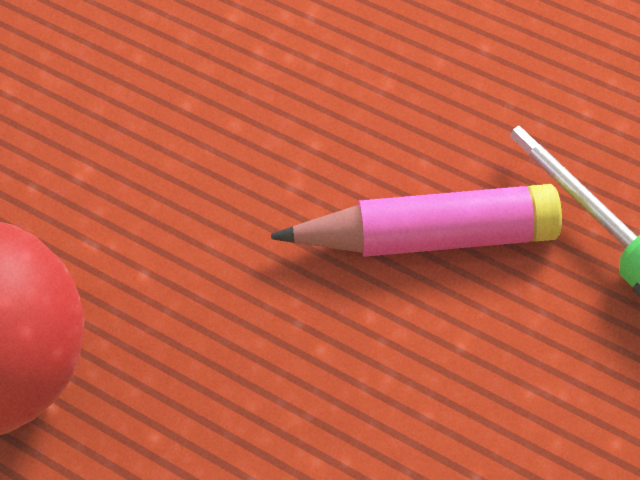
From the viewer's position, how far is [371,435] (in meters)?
0.370

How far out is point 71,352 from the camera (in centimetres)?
35.0

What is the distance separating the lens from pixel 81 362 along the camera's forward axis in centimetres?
38.4

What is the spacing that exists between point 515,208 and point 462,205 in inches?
0.65

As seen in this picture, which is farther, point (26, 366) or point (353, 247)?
point (353, 247)

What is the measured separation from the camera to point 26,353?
33.4cm

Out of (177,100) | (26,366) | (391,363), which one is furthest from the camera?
(177,100)

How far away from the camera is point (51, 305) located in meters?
0.342

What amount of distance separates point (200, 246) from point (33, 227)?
5.6 centimetres

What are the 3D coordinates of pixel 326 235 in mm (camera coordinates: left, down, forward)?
(-2, -1, 392)

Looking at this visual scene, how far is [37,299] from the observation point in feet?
1.110

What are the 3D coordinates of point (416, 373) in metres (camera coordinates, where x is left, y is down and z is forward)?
(-0.029, 0.041, 0.380)

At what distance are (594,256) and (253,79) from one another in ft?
0.440

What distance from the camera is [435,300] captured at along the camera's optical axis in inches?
15.50

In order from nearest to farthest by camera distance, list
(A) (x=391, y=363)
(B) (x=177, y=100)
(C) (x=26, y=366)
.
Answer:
(C) (x=26, y=366)
(A) (x=391, y=363)
(B) (x=177, y=100)

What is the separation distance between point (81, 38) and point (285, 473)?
0.602ft

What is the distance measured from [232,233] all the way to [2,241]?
87mm

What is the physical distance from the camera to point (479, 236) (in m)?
0.392

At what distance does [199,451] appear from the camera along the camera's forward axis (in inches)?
14.48

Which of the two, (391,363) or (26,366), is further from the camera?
(391,363)

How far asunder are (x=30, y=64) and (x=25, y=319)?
0.143 m

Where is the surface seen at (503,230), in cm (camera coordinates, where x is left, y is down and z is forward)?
(-5.8, -0.3, 39.2)

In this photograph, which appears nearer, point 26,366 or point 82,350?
point 26,366
